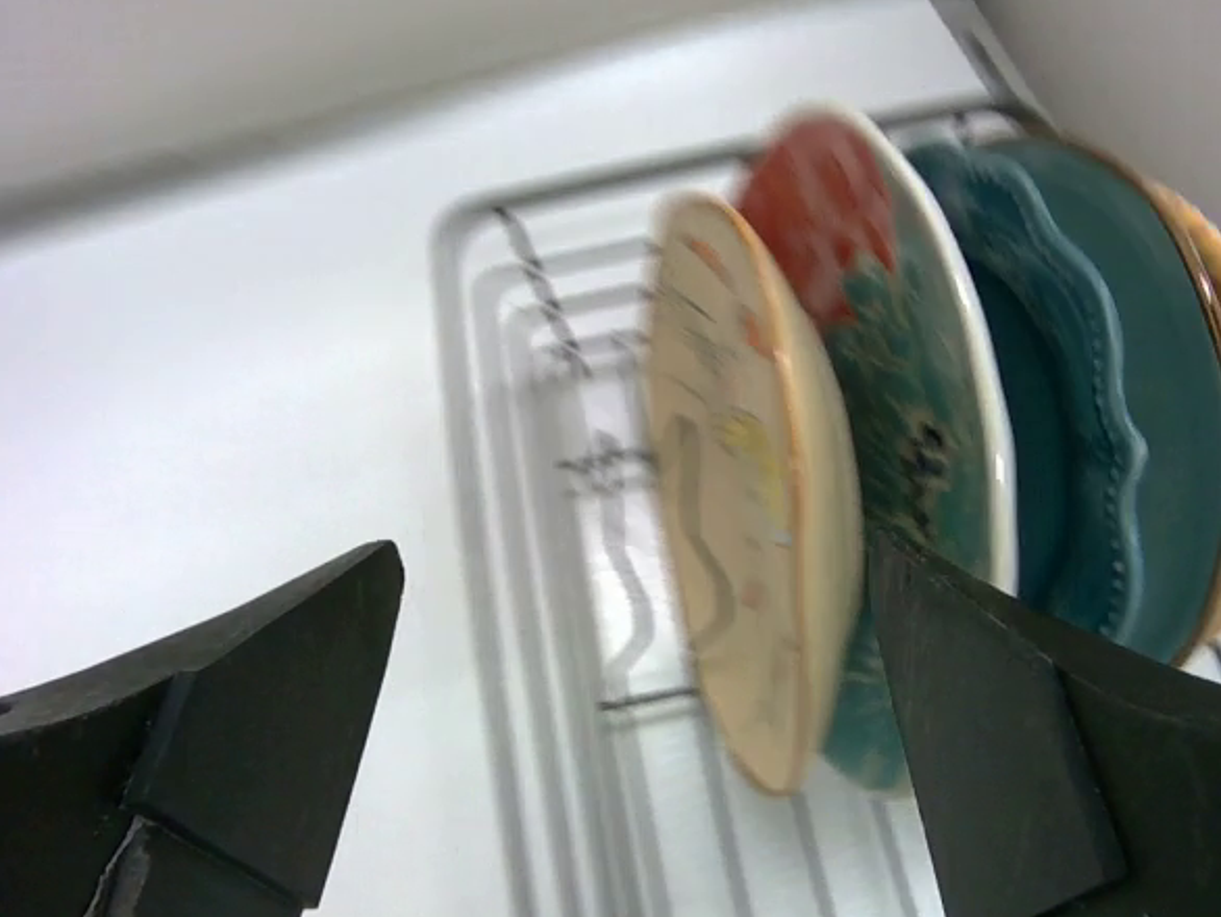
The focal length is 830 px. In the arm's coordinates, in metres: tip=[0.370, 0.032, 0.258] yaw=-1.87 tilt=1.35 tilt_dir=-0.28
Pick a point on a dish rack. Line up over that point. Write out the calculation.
Dish rack: pixel (638, 840)
Where the gripper would land: (705, 739)
Gap right in the image ≈ -0.029 m
Gap up in the image ≈ -0.039 m
Image right, in the arm's axes = (cos(yaw), sin(yaw)) = (cos(-1.87), sin(-1.87)) = (-0.295, -0.956)
Image up, in the arm's axes = (-sin(yaw), cos(yaw)) = (0.956, -0.295)
Move = gap right * image right + gap up * image up = -0.029 * (-0.295, -0.956) + (-0.039) * (0.956, -0.295) = (-0.029, 0.039) m
Target = tip + move = (0.370, 0.032) + (-0.029, 0.039) = (0.341, 0.071) m
Length of the move = sqrt((-0.029)^2 + 0.039^2) = 0.049 m
Already lined up (within 0.02 m)? 0.049 >= 0.02, so no
